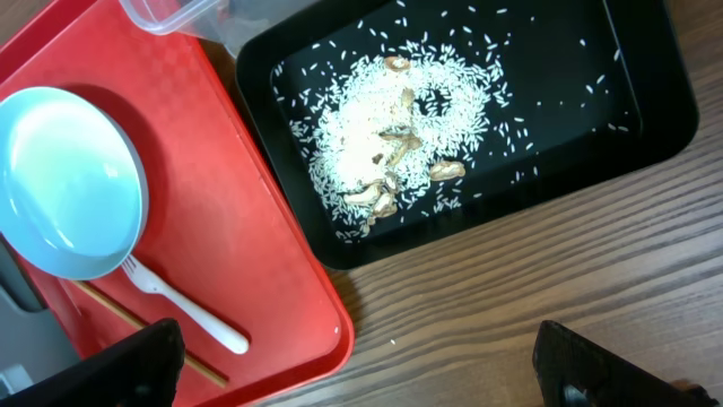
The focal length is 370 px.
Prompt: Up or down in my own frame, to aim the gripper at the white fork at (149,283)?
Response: down

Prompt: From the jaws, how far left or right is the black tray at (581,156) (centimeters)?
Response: right 16.6 cm

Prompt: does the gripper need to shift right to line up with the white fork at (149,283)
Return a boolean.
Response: false

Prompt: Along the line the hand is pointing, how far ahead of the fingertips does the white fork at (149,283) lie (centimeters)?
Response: 22.4 cm

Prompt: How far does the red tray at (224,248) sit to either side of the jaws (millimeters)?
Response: left 128 mm

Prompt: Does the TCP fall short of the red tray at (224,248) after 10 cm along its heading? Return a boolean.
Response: true

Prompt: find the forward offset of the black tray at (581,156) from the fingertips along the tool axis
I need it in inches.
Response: 7.6 in

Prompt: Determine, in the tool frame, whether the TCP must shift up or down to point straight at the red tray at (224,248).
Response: down

